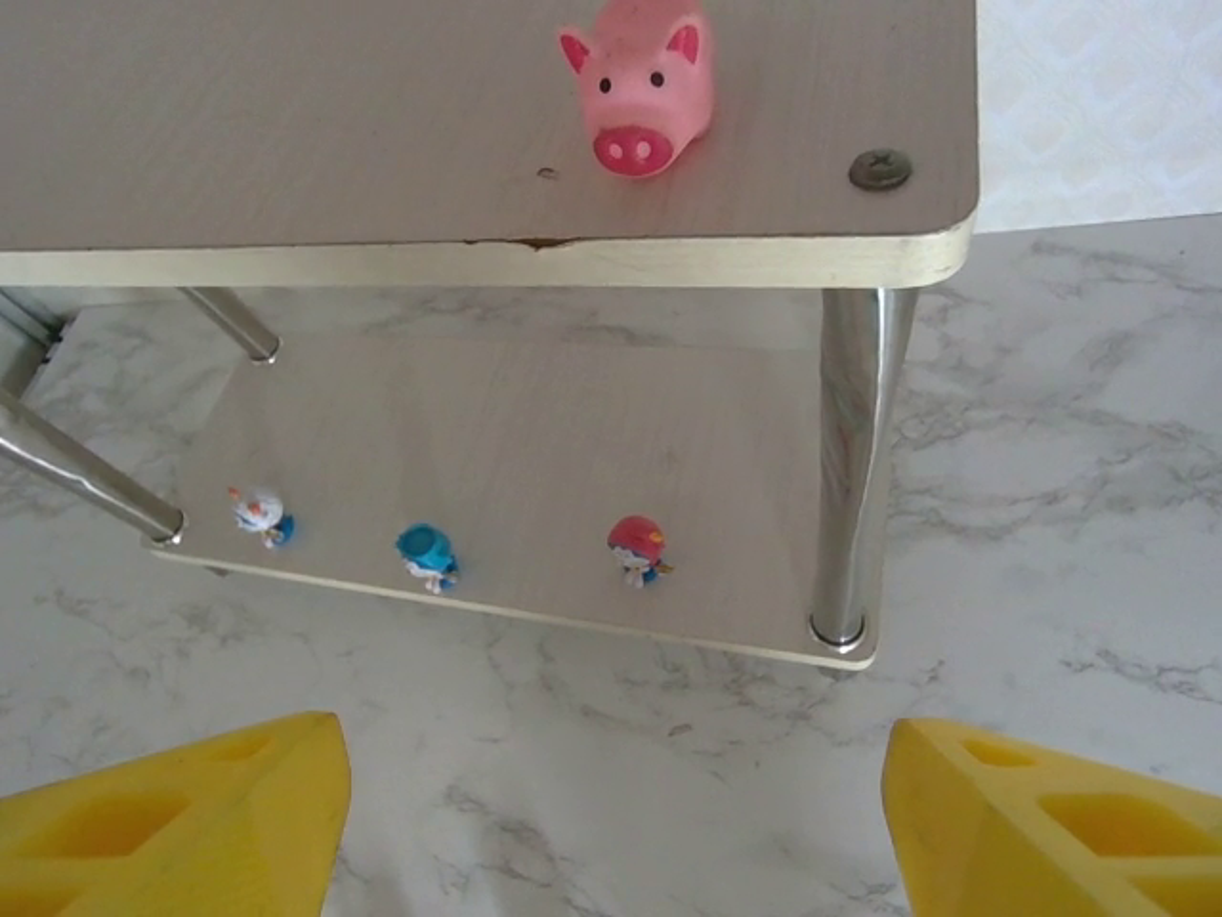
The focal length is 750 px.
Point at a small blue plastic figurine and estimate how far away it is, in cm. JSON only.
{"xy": [426, 553], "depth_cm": 42.3}
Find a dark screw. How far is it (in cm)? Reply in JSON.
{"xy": [881, 170], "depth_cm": 15.6}
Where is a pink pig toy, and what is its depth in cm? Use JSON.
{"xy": [642, 71], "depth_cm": 15.7}
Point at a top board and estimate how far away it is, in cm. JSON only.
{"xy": [193, 142], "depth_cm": 23.5}
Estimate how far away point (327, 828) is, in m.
0.089
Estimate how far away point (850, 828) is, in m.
0.403
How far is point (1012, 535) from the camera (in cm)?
46.3
